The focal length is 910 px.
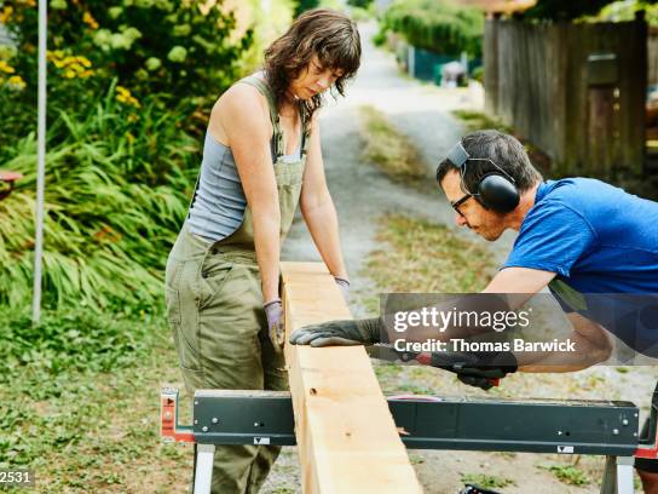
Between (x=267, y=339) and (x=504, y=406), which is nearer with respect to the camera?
(x=504, y=406)

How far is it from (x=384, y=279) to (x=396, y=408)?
537 centimetres

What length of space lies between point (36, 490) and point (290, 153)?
2.18 metres

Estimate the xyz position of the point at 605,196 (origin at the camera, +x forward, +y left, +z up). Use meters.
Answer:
(2.64, -0.80, 0.14)

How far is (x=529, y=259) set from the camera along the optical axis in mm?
2555

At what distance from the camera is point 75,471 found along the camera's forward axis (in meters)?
4.51

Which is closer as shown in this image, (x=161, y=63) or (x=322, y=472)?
(x=322, y=472)

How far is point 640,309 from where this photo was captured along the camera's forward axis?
9.14 ft

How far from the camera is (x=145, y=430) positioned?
16.6ft

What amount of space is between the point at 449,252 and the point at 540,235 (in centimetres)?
658

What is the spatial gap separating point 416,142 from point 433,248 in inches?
267

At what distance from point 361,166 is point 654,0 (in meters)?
4.63

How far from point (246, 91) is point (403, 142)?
12763 millimetres

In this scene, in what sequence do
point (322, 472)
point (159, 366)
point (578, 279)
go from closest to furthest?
point (322, 472), point (578, 279), point (159, 366)

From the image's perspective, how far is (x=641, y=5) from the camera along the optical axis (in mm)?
12073

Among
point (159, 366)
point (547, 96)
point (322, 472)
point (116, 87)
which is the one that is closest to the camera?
point (322, 472)

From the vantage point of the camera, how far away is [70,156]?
840cm

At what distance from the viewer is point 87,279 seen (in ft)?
23.8

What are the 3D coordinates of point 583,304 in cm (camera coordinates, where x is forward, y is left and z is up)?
(279, -78, -18)

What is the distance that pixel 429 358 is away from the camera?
8.95 feet

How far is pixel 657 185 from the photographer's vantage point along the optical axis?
12.9m

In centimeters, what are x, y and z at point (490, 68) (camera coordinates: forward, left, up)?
(1881, -332, 367)
